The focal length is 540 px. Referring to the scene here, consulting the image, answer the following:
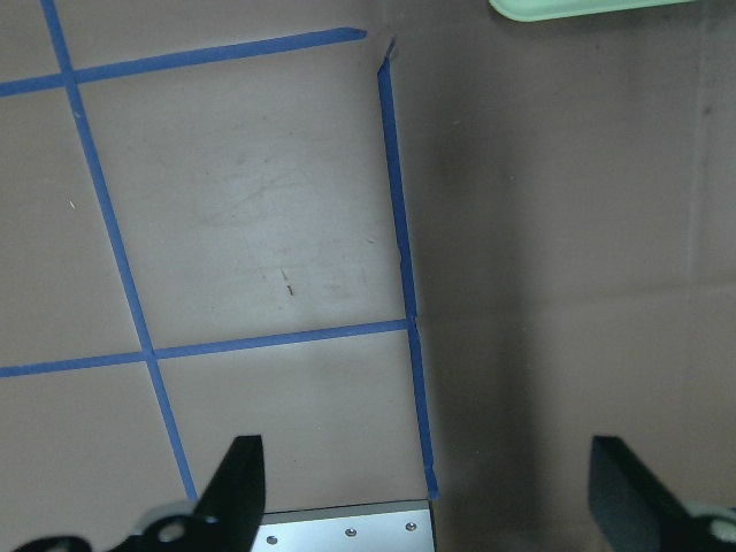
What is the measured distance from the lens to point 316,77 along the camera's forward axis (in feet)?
1.332

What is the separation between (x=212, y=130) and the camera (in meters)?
0.419

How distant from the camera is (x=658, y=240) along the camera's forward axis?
44.9 cm

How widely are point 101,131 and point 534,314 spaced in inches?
15.19

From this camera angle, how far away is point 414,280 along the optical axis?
461mm

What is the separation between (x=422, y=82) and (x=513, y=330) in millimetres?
224

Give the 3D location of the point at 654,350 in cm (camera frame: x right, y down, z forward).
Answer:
(24.9, 6.7, 48.3)

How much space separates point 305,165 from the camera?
428 millimetres

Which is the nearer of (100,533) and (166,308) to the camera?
(166,308)

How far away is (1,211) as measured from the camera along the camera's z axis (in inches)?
17.39

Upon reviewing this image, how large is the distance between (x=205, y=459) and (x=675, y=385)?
450mm

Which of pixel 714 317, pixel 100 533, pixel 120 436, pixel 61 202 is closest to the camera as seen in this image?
pixel 61 202

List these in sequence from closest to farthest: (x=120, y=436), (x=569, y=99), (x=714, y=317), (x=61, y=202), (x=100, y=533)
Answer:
1. (x=569, y=99)
2. (x=61, y=202)
3. (x=714, y=317)
4. (x=120, y=436)
5. (x=100, y=533)

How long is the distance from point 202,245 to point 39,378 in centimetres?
21.1

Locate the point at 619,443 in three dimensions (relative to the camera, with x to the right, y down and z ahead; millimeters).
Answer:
(57, 40, 127)

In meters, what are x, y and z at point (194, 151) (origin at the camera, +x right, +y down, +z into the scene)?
(-0.144, -0.099, 0.425)

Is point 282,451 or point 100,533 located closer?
point 282,451

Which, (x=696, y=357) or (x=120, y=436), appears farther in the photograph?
(x=120, y=436)

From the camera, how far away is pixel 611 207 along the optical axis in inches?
17.31

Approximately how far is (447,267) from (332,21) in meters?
0.212

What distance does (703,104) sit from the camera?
0.412m

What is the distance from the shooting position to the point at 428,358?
0.485 m

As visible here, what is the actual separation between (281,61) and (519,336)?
302 mm
